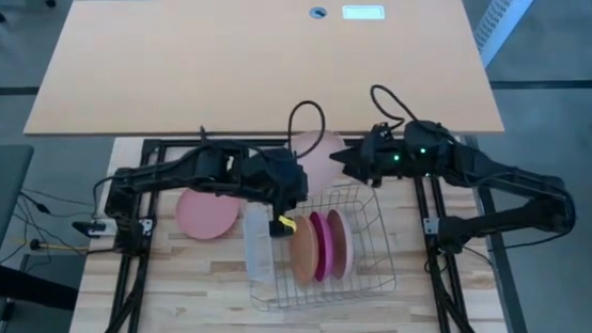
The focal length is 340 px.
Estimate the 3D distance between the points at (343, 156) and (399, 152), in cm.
11.0
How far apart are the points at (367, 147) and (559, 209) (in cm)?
39.8
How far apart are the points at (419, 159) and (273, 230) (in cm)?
30.6
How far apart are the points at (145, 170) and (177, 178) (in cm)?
8.5
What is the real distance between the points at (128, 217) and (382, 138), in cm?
55.2
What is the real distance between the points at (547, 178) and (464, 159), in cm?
17.1
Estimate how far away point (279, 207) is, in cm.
67.2
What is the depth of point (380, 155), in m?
0.690
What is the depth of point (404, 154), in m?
0.676
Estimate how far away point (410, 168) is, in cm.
67.0
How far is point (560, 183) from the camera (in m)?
0.645
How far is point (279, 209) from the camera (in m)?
0.671
